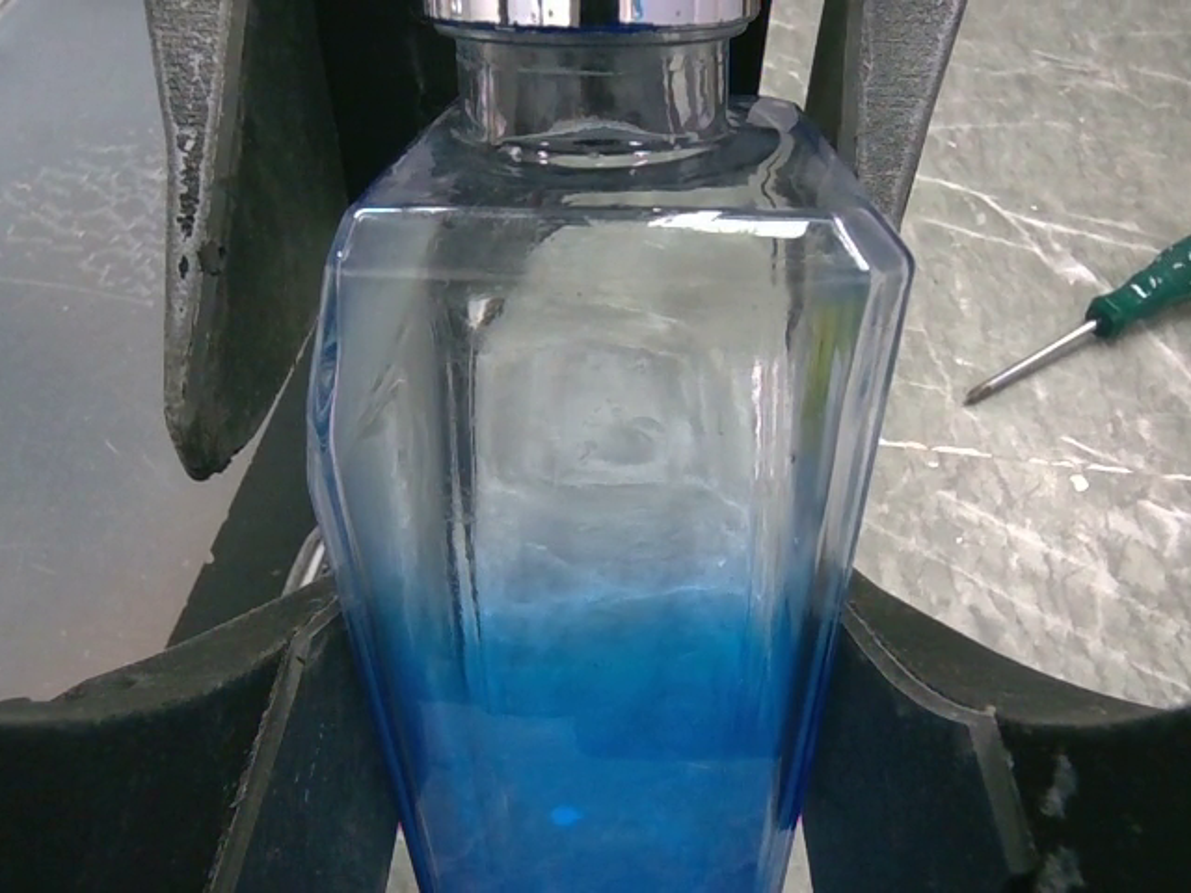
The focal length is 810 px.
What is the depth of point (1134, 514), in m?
0.34
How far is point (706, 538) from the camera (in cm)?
8.7
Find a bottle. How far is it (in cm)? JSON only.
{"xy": [618, 270], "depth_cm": 7.8}
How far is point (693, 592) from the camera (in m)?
0.09
